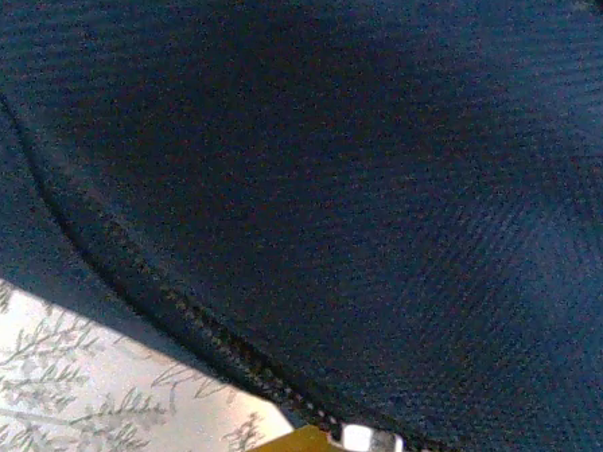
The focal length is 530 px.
**Question:** If you stretched a string from the spot at column 253, row 400 straight to the spot at column 105, row 377, how long would it be? Roughly is fine.
**Answer:** Close to 0.06 metres.

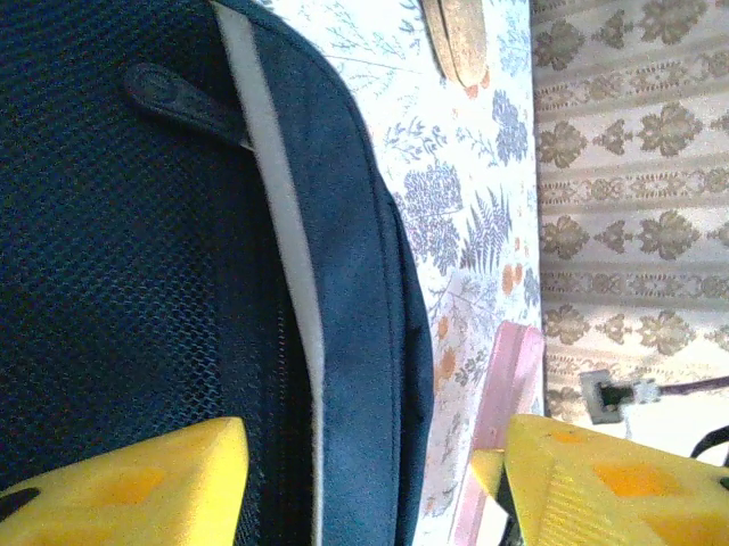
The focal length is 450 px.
**Question:** If you stretched a string from the spot at column 608, row 149 straight to the spot at column 472, row 405, how long would it be? Roughly is fine.
**Answer:** Close to 0.42 metres.

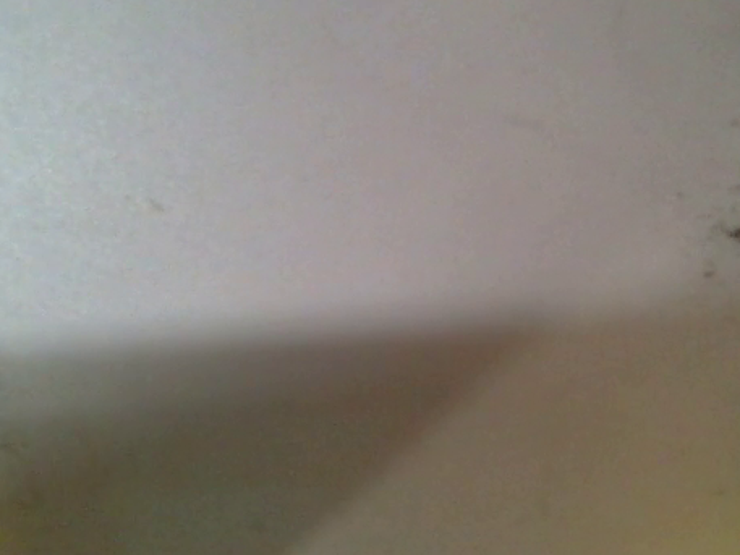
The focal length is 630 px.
**Question:** If you stretched a string from the spot at column 263, row 264 straight to the spot at column 727, row 515, how long would it be? Roughly is fine.
**Answer:** Close to 0.05 metres.

